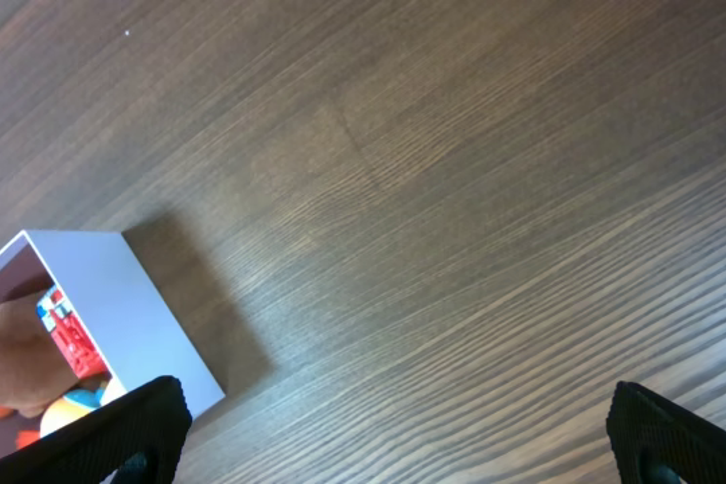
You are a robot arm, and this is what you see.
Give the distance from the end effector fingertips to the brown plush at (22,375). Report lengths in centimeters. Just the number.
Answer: 41.2
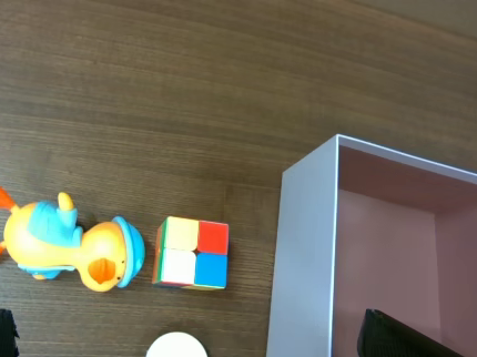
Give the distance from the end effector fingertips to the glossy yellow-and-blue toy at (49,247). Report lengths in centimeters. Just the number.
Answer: 18.5
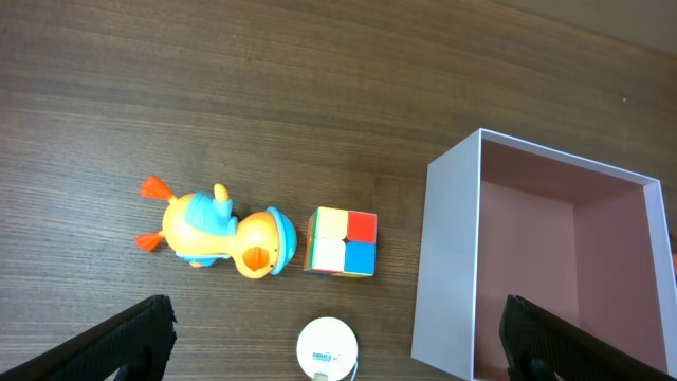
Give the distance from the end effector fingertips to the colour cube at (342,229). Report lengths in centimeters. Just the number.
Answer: 18.0
